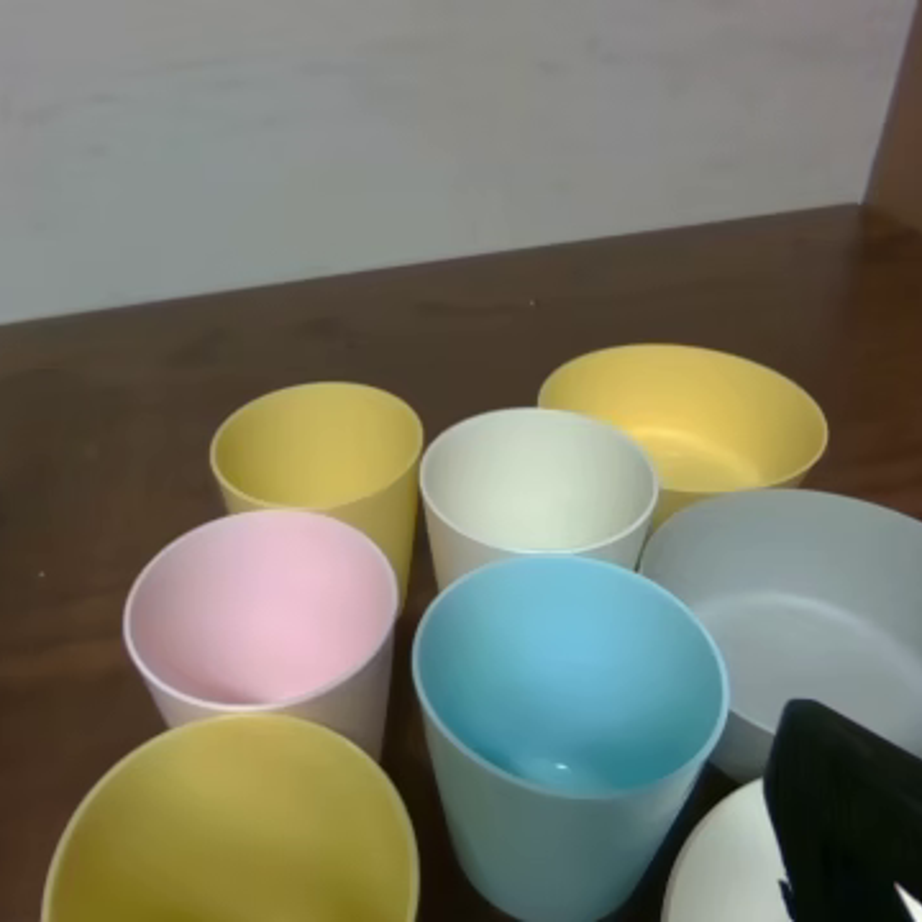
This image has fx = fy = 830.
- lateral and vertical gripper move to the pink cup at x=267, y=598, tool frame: 31 mm left, 85 mm down
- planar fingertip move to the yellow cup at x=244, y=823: 29 mm left, 101 mm down
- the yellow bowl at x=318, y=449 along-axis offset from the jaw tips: 233 mm
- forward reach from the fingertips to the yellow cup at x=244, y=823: 81 mm
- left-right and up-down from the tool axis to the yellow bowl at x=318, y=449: 18 mm left, 64 mm down
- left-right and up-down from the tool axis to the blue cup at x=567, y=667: 62 mm right, 91 mm down
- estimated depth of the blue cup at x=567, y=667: 251 mm
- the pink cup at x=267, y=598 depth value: 275 mm
